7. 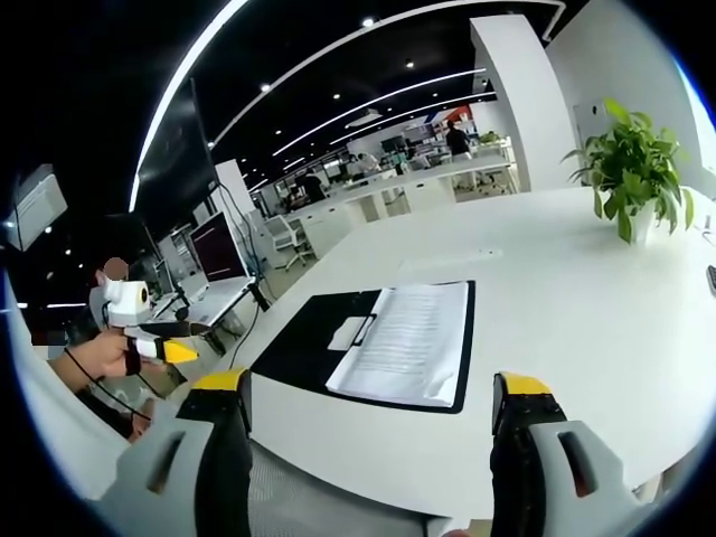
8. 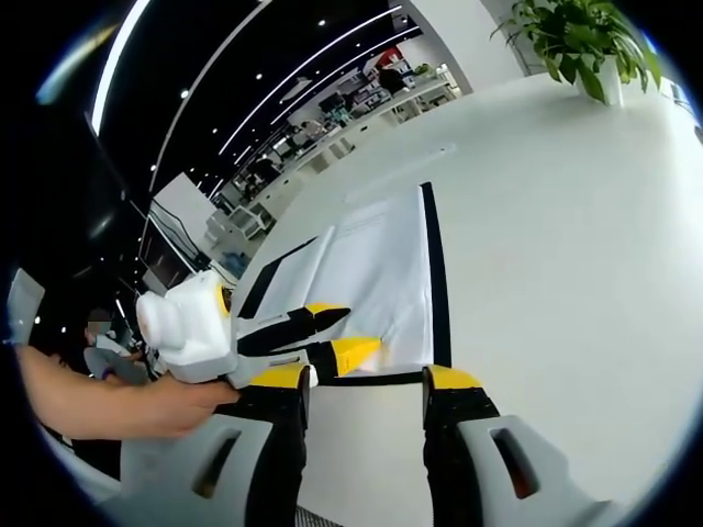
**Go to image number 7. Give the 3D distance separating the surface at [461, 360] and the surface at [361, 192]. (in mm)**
About 2908 millimeters apart.

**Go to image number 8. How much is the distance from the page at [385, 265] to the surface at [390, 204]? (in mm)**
Estimated: 147 millimeters.

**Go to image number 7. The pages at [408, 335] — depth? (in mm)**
Close to 417 millimeters.

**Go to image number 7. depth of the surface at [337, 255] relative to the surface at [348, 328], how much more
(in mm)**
The gap is 489 millimeters.

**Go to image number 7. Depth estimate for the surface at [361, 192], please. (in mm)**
Close to 2971 millimeters.

